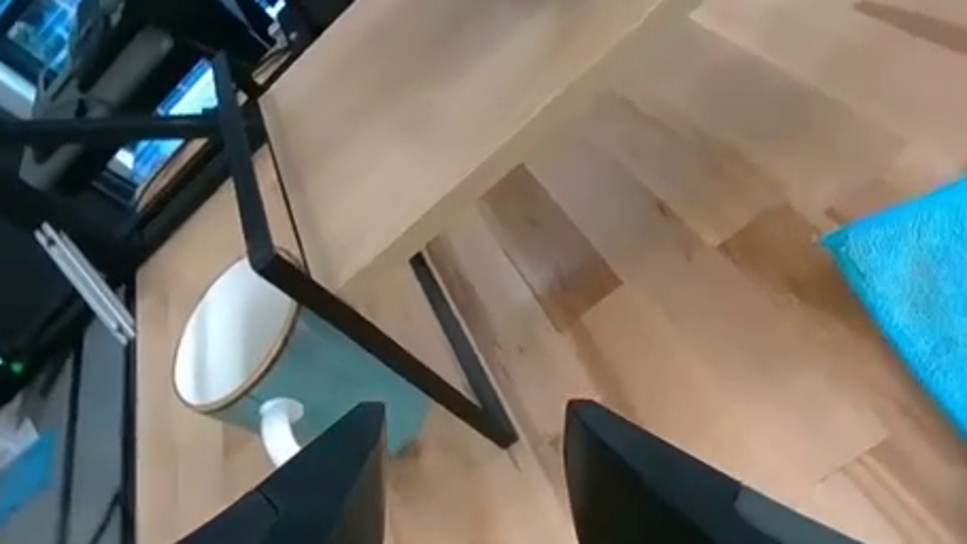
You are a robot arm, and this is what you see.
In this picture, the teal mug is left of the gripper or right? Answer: Pretty sure it's left.
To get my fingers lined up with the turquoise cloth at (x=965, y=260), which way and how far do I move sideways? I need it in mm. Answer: 198 mm right, approximately.
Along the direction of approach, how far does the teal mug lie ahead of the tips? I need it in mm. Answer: The teal mug: 200 mm.
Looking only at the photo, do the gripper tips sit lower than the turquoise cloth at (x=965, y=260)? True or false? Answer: True.
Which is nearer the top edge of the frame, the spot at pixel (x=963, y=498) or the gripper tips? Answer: The gripper tips are closer to the top edge than the spot at pixel (x=963, y=498).
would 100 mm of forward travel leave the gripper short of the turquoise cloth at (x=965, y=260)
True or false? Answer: True.
